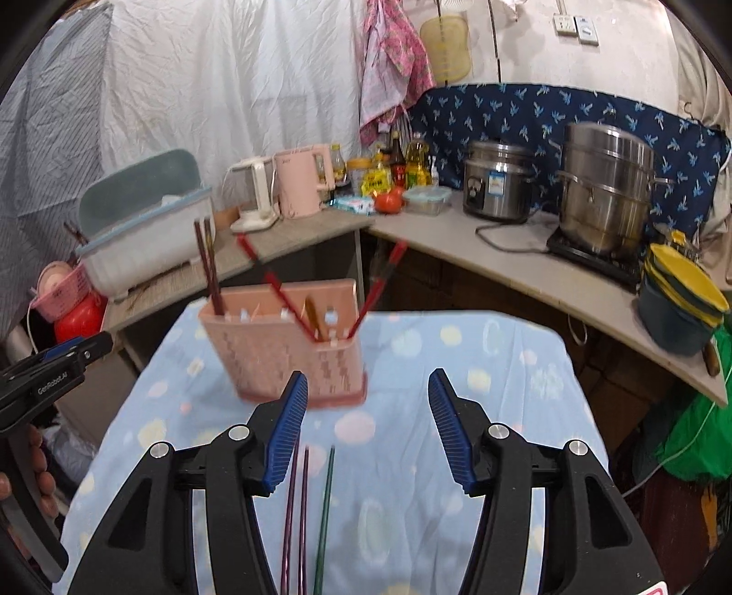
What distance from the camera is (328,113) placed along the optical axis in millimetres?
963

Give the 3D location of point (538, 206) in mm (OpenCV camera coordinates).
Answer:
(705, -421, 968)

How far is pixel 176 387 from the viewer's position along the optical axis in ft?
1.226

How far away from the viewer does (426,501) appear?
23.5cm

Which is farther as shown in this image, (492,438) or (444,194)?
(444,194)

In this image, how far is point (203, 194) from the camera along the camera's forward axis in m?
0.578

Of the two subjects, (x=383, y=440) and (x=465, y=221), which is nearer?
(x=383, y=440)

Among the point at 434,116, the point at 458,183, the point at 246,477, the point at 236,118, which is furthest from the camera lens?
the point at 458,183

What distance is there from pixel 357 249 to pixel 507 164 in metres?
0.559

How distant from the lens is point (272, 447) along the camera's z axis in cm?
7.3

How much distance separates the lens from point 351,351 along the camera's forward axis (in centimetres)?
30.7

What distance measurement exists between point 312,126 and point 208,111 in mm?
434

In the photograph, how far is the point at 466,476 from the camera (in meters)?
0.065

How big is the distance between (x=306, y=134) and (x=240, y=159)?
29.7 cm

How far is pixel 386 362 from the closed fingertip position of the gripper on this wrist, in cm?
27.9

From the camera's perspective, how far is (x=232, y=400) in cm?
36.5

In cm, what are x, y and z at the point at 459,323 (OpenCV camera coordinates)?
(14.8, 2.6, 44.5)

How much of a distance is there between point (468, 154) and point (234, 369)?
0.909 meters

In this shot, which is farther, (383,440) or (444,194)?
(444,194)

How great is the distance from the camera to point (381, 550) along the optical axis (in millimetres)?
197

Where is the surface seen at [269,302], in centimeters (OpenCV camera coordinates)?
(-12.4, -0.6, 34.0)

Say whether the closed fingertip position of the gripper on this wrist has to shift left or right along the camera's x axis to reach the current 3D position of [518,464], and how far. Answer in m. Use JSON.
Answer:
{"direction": "right", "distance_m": 0.039}

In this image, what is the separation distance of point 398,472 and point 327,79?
1281mm

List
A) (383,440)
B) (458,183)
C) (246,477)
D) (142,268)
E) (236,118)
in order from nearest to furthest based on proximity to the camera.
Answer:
(246,477), (383,440), (142,268), (236,118), (458,183)

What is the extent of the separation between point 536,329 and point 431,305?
54.4 centimetres

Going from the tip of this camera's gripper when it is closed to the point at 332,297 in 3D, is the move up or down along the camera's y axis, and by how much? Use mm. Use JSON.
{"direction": "up", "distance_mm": 49}

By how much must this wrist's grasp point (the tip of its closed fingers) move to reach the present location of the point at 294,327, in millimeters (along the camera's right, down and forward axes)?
(-75, -17, 148)
